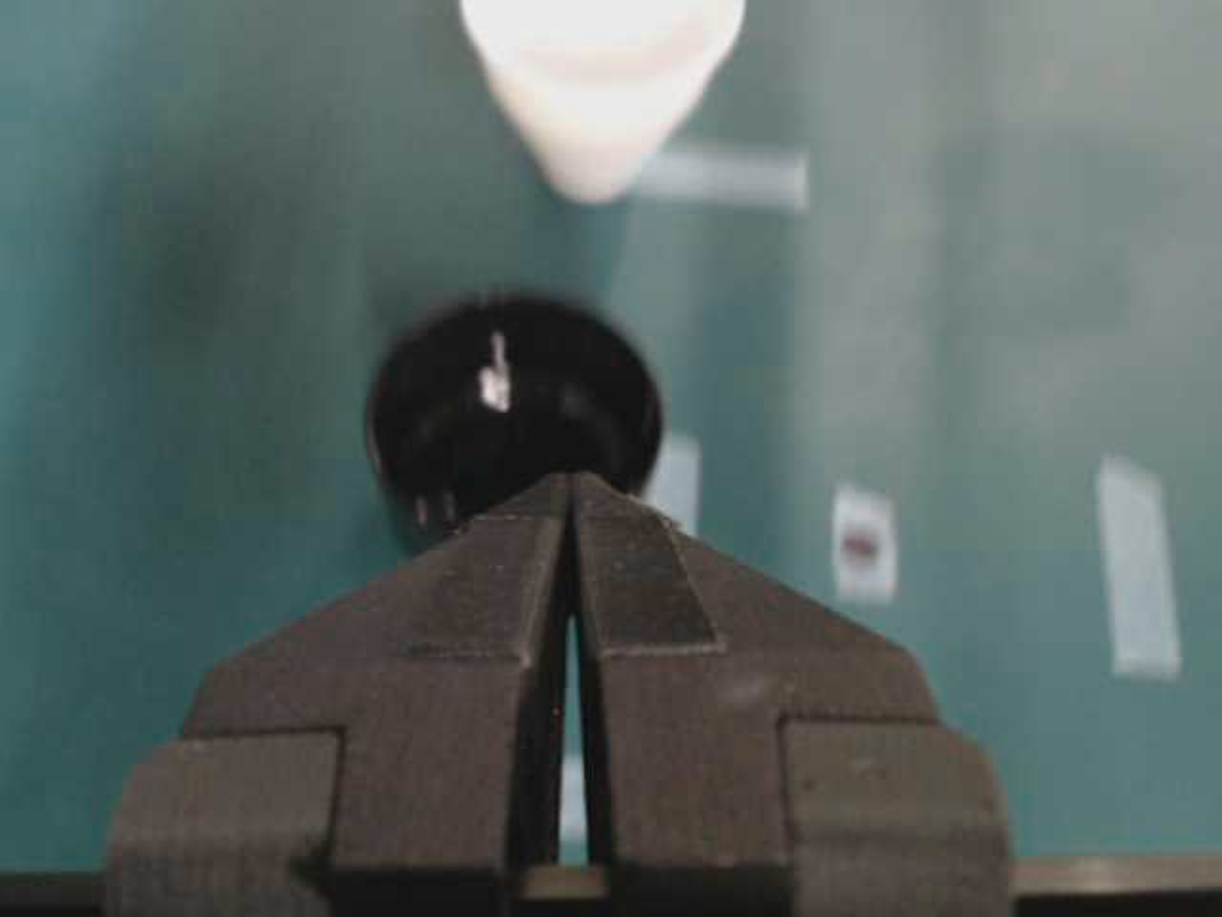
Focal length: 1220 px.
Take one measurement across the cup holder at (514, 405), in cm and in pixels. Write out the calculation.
Real size ≈ 7.2 cm
Opposite edges: (370, 443), (649, 372)
Size in pixels = √((649 − 370)² + (443 − 372)²) = 288 px
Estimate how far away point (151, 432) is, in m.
0.357
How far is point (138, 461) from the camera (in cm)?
35.3
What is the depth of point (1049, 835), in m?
0.319
